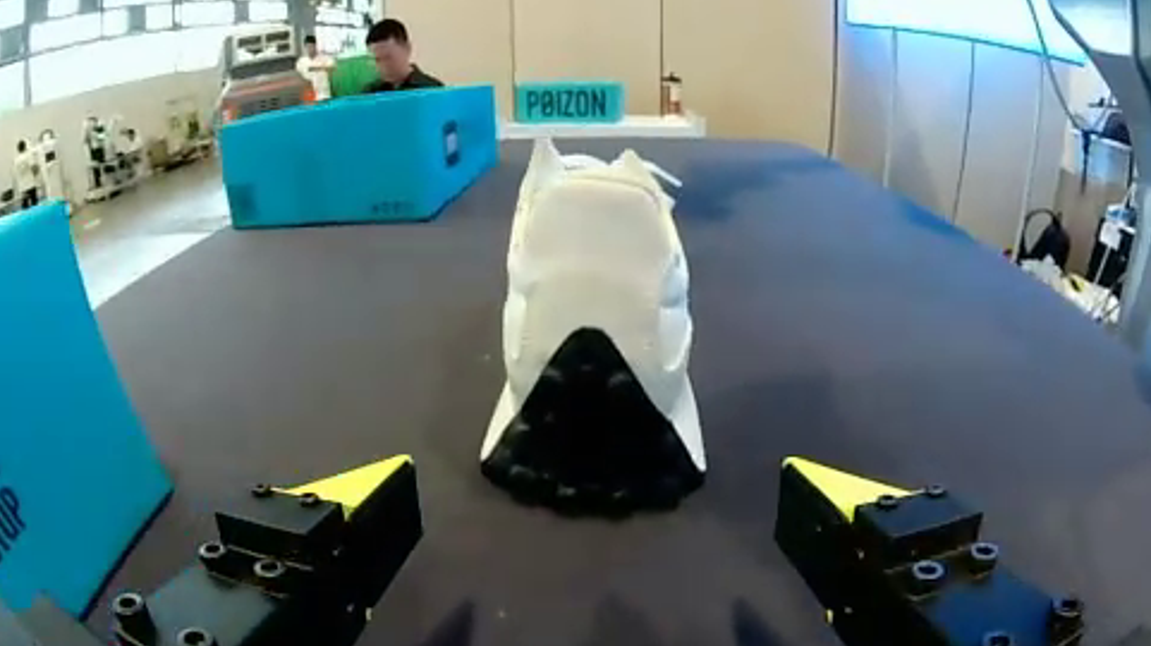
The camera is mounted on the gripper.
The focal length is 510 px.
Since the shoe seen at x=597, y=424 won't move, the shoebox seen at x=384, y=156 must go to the right in the image to meet it.
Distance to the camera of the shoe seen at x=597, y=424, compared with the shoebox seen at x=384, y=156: closer.
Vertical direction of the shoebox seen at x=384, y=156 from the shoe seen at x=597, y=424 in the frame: up
